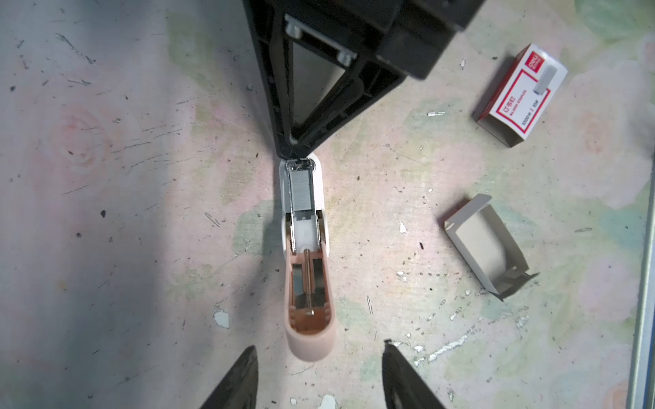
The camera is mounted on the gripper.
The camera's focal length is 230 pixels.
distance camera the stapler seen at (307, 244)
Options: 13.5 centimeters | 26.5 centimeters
13.5 centimeters
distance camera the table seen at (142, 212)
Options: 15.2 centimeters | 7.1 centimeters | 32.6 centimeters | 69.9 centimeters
15.2 centimeters
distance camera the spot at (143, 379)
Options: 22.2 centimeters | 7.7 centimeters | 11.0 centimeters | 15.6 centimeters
15.6 centimeters
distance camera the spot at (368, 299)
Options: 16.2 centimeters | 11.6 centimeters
16.2 centimeters
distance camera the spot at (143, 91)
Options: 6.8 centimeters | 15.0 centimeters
15.0 centimeters
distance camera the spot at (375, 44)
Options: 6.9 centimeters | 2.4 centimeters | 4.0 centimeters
6.9 centimeters
